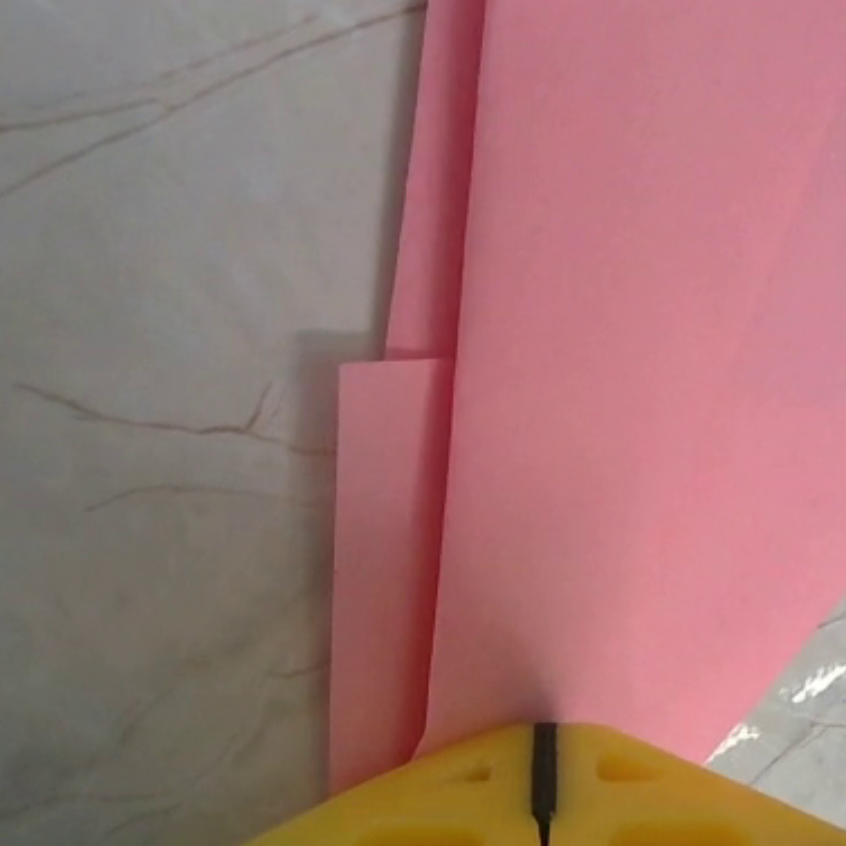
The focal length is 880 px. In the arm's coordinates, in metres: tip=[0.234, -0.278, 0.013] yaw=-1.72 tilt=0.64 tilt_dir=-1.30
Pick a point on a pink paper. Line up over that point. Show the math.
Pink paper: pixel (757, 117)
Spot straight below the gripper: (533, 764)
Gap right in the image: about 0.030 m
Gap up in the image: about 0.068 m
Image right, in the arm's axes = (cos(yaw), sin(yaw)) = (cos(-1.72), sin(-1.72)) = (-0.149, -0.989)
Image up, in the arm's axes = (-sin(yaw), cos(yaw)) = (0.989, -0.149)
Move = gap right * image right + gap up * image up = 0.030 * (-0.149, -0.989) + 0.068 * (0.989, -0.149) = (0.063, -0.040) m
Goal = tip + move = (0.234, -0.278) + (0.063, -0.040) = (0.297, -0.318) m
Distance to move = sqrt(0.063^2 + (-0.040)^2) = 0.075 m
Lined up before the move (within 0.02 m)? 0.075 >= 0.02, so no
